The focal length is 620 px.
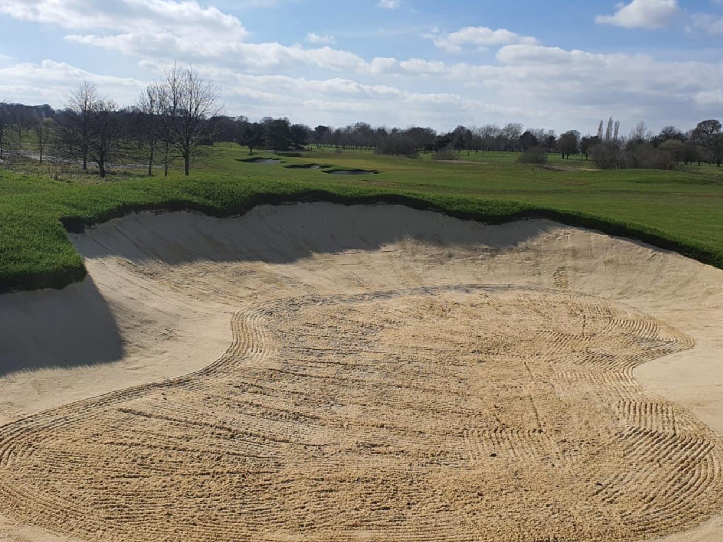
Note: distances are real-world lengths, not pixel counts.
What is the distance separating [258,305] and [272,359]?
3.32 metres

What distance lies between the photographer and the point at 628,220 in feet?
92.1

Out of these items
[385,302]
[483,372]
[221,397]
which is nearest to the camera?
[221,397]

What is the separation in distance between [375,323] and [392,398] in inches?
155

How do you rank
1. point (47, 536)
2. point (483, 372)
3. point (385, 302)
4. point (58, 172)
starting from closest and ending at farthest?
point (47, 536) < point (483, 372) < point (385, 302) < point (58, 172)

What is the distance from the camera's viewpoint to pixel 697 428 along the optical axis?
9938 mm

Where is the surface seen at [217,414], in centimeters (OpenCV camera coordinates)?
(-222, 222, 969)

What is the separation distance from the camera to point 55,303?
11968 mm

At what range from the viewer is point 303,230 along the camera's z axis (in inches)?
788

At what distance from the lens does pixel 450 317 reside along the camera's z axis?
15449 mm

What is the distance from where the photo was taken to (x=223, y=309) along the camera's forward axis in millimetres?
14726

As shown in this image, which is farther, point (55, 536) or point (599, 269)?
point (599, 269)

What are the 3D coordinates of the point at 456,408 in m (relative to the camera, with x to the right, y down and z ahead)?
(1.61, 2.32, 10.53)

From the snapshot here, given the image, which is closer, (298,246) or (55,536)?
(55,536)

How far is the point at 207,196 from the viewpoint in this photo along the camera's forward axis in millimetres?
19468

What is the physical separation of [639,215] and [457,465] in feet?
87.6

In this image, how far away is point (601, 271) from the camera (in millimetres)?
19567

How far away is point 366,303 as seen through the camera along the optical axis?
16111 mm

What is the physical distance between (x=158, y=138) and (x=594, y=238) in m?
42.2

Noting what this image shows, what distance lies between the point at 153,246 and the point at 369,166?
55.2 meters

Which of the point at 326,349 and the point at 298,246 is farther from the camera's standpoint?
the point at 298,246

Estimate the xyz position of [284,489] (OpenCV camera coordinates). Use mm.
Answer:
(-955, 2728, 7819)

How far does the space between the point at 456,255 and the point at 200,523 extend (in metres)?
14.4
